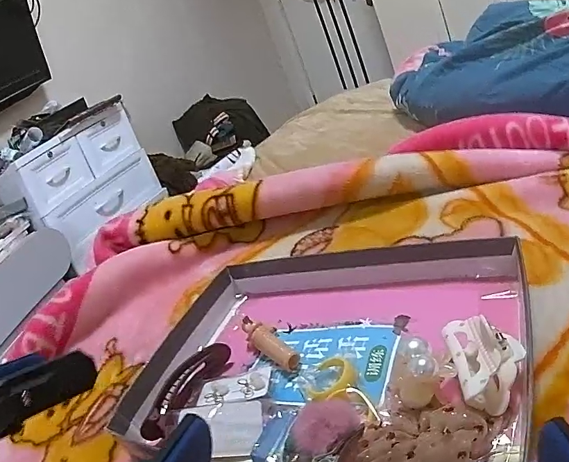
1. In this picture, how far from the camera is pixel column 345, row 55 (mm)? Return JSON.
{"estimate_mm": 3185}
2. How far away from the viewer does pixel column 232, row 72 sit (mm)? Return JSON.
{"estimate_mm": 2857}
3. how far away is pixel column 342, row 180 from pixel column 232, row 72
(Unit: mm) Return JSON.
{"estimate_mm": 2594}
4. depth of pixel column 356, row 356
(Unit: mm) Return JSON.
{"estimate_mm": 316}
